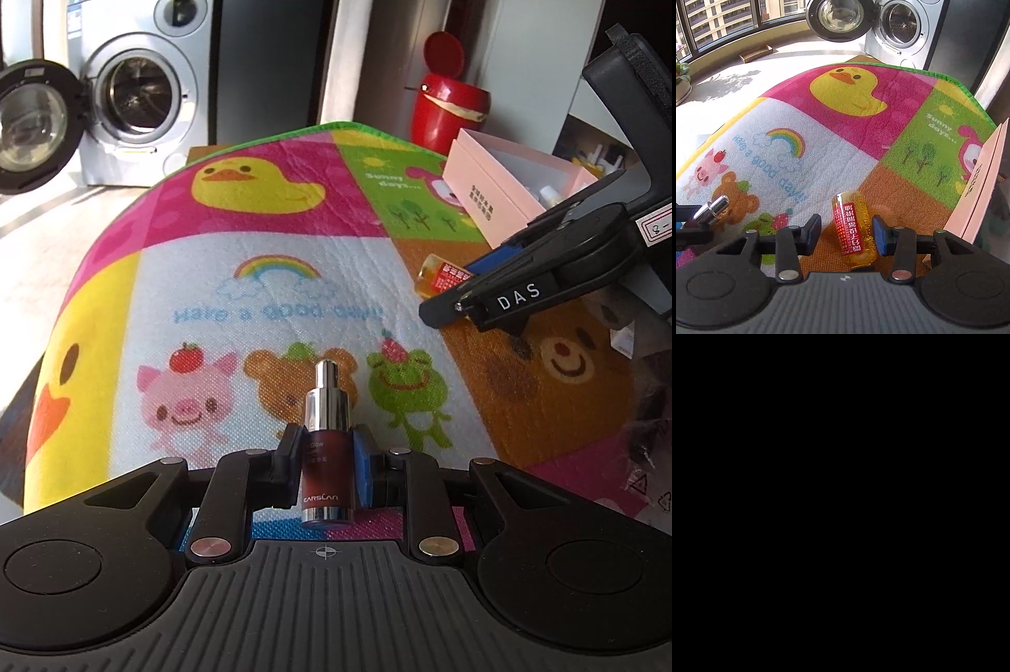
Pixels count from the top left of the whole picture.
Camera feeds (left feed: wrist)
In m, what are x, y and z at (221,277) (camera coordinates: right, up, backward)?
(-0.072, 0.037, -0.236)

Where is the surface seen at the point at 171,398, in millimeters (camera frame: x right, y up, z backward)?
(-81, -31, -177)

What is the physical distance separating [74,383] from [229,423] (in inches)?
4.35

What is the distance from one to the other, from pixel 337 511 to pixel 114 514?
81 mm

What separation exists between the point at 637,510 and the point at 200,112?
55.80 inches

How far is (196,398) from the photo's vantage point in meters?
0.178

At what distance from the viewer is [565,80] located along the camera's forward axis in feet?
3.895

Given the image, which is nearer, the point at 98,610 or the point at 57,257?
the point at 98,610

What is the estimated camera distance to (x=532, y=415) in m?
0.207

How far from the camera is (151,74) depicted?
42.75 inches

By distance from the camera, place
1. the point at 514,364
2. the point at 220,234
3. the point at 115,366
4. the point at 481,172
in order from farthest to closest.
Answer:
the point at 481,172 > the point at 220,234 > the point at 514,364 > the point at 115,366

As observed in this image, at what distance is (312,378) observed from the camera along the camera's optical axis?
19.7 cm

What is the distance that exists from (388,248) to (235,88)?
1.110 metres

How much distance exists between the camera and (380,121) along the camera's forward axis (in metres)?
1.306

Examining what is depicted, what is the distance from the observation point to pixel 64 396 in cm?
19.1

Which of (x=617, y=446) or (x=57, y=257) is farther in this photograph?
(x=57, y=257)

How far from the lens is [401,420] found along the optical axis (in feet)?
0.626
